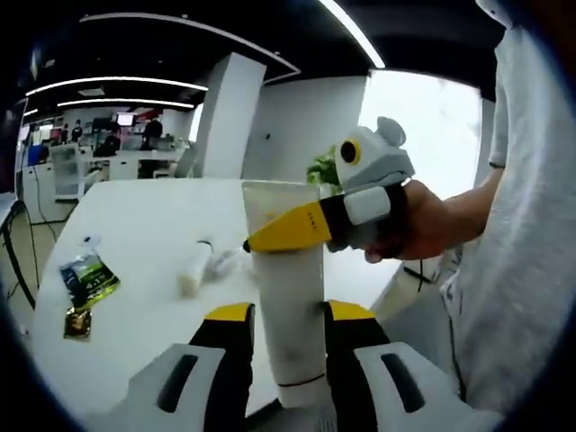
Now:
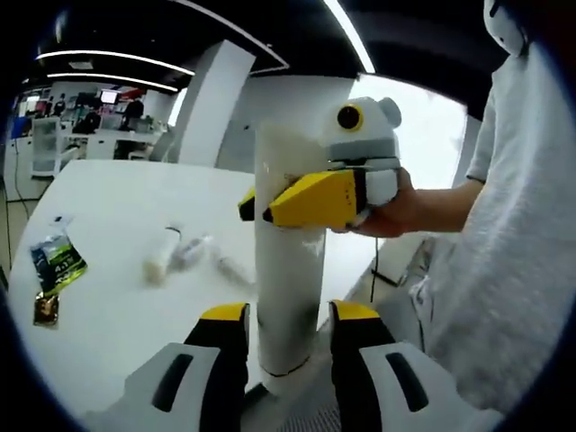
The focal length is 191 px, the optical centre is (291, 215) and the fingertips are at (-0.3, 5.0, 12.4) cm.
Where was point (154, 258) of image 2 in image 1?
[188, 272]
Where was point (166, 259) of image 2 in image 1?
[199, 273]
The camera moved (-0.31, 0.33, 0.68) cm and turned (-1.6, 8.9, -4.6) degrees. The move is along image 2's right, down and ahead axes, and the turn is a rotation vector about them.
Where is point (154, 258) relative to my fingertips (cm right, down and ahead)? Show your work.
Same point in image 1: (188, 272)
Lens distortion: too large to triangulate
Depth by eye: about 23.9 cm
Right of the camera: about -21.6 cm
Down from the camera: about 6.7 cm
Offset = (right, down, depth) - fingertips = (-21.6, 6.7, 23.9) - (-0.3, 5.0, 12.4) = (-21.3, 1.7, 11.5) cm
Is that point where the fingertips would close? no
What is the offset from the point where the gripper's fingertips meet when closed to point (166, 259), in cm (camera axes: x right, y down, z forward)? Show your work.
Same point in image 1: (199, 273)
Lens distortion: too large to triangulate
Depth by eye: about 26.5 cm
Right of the camera: about -21.0 cm
Down from the camera: about 7.3 cm
Offset = (right, down, depth) - fingertips = (-21.0, 7.3, 26.5) - (-0.3, 5.0, 12.4) = (-20.7, 2.3, 14.1) cm
Is that point where the fingertips would close? no
